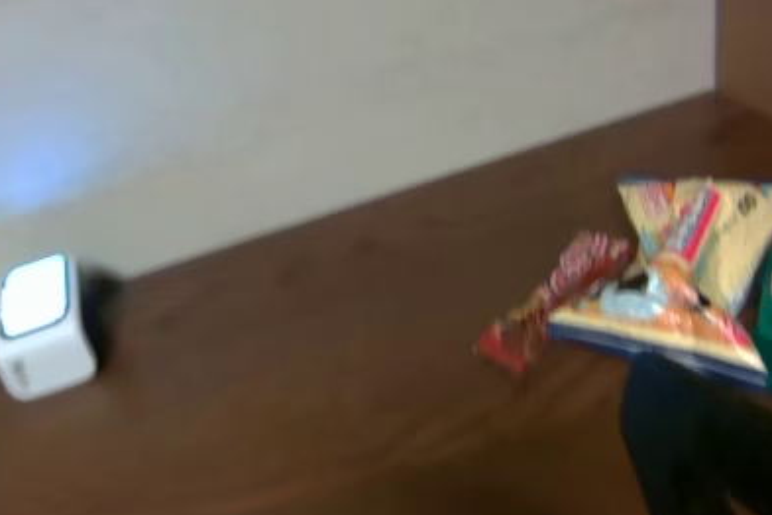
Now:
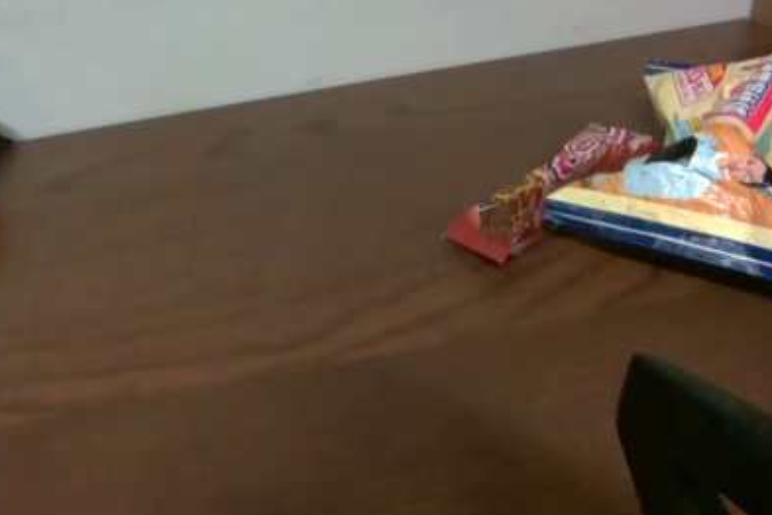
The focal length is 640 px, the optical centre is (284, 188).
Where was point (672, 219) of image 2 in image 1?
[639, 335]
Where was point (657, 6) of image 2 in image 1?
[631, 96]
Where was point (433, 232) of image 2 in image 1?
[466, 345]
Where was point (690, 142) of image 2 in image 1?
[644, 276]
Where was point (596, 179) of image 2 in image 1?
[582, 306]
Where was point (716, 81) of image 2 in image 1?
[668, 200]
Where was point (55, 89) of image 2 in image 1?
[148, 237]
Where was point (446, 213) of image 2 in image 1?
[474, 328]
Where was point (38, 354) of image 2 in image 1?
[192, 479]
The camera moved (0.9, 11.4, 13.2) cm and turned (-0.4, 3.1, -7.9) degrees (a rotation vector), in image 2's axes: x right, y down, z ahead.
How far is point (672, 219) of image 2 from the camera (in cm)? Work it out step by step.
In image 1: (639, 335)
Lens distortion: small
With the camera's turn undone = (639, 335) rotated by (0.4, -3.1, 7.9) degrees = (572, 370)
Shift in y = 370 - 219 = 151 px
Pixels from centre = 370 - 188 = 182 px
Depth = (focal length * move down - pixels from centre * move ahead) / shift = (640 * 11.4 - 182 * 13.2) / 151 = (7296 - 2402.4) / 151 = 4893.6 / 151 = 32.4 cm
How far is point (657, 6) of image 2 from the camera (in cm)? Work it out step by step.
In image 1: (631, 96)
Lens distortion: small
With the camera's turn undone = (631, 96) rotated by (0.4, -3.1, 7.9) degrees = (597, 139)
Shift in y = 139 - 6 = 133 px
Pixels from centre = 139 - 188 = -49 px
Depth = (focal length * move down - pixels from centre * move ahead) / shift = (640 * 11.4 - (-49) * 13.2) / 133 = (7296 - (-646.8)) / 133 = 7942.8 / 133 = 59.7 cm
